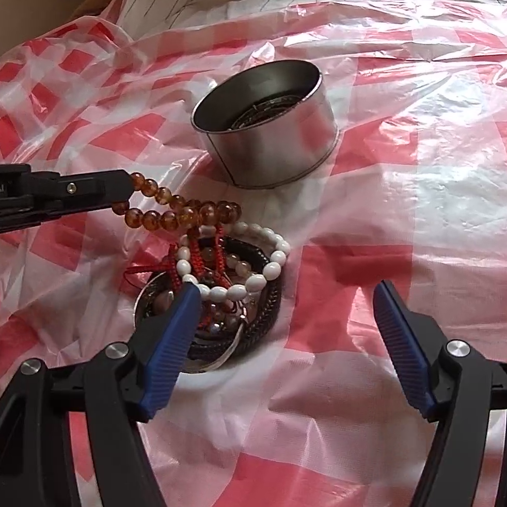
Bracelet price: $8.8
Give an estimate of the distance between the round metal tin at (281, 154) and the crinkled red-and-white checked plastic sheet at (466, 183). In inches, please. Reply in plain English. A straight line from the round metal tin at (281, 154) to the crinkled red-and-white checked plastic sheet at (466, 183) would be 4.4 inches long.
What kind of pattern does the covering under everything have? Large checks
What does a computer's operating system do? It manages the computer's hardware and lets other programs run on it.
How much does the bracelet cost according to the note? $8.8
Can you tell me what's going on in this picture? Black gripper arms are working around a small pile of beaded and braided bracelets, with an open round metal container nearby on a red-and-white covered surface.
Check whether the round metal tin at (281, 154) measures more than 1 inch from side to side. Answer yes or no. Yes.
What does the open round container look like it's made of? It seems to be made of shiny, silvery metal.
